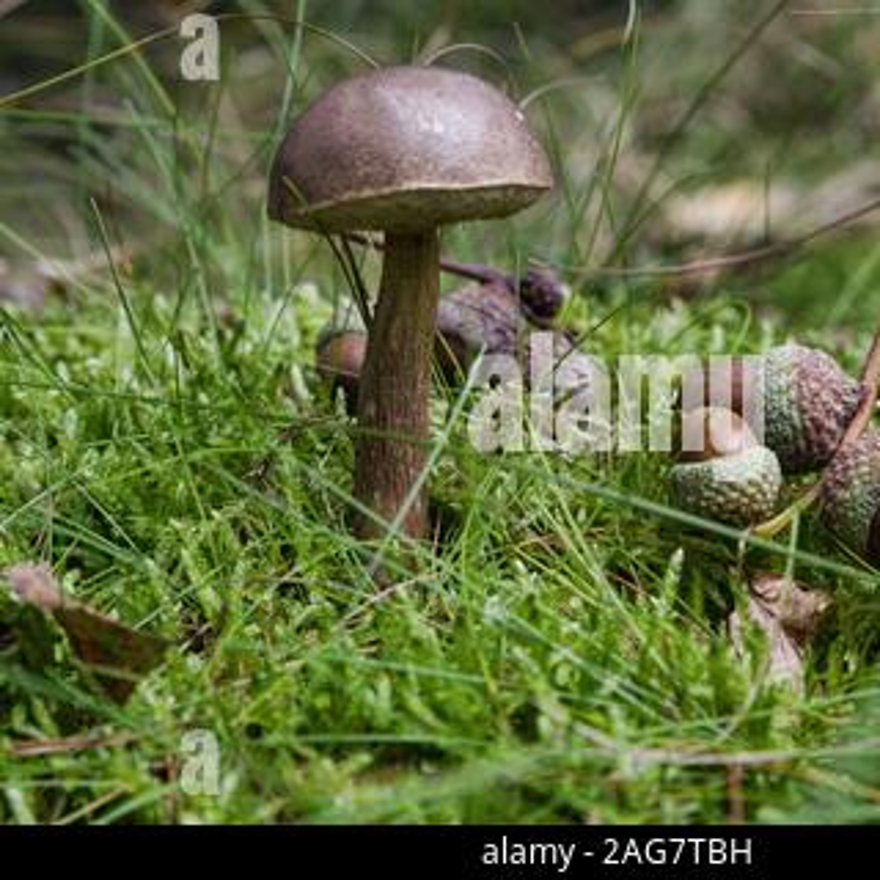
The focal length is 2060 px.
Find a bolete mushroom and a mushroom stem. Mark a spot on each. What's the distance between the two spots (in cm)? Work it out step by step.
Bolete mushroom: pixel (405, 199), depth ≈ 29.8 cm
Mushroom stem: pixel (397, 389), depth ≈ 33.2 cm
Difference across the image ≈ 2.7 cm
Depth difference = 33.2 - 29.8 = 3.4 cm
Distance = sqrt(difference across the image^2 + depth difference^2) = sqrt(2.7^2 + 3.4^2) = 4.3 cm
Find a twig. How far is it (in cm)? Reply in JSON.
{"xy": [875, 347], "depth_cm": 35.1}
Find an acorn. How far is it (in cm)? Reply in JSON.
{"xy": [785, 402], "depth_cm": 33.3}
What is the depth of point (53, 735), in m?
0.293
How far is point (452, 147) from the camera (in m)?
0.298
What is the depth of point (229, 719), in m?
0.292
